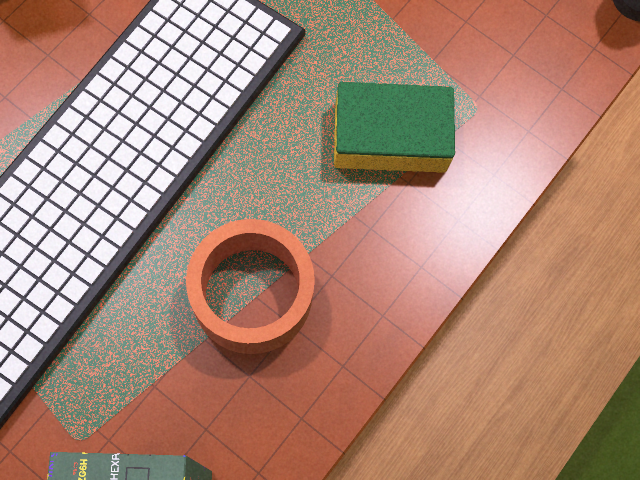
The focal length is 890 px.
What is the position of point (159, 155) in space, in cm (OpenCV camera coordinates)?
(-13.5, -7.1, 74.6)

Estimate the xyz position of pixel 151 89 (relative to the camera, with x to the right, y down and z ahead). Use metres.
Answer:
(-0.145, -0.129, 0.763)

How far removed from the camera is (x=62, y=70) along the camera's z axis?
30.88 inches

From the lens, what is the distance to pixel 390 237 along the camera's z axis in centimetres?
75.3

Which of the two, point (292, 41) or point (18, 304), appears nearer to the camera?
point (18, 304)

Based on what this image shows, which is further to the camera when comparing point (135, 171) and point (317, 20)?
point (317, 20)

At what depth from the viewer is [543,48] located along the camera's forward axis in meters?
0.81

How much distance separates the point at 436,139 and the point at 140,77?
260 millimetres

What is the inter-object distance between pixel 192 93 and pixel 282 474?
1.071 feet

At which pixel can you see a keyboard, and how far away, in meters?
[121, 165], 0.745 meters

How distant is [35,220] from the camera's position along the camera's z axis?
2.388 feet

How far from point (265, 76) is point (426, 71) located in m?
0.14

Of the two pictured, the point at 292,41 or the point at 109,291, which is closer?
the point at 109,291

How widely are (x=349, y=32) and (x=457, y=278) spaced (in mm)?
246

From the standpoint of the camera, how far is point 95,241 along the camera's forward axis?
72.2 cm

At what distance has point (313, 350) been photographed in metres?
0.72

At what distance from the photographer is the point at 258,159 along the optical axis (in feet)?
2.52

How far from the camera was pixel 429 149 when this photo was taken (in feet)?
2.41
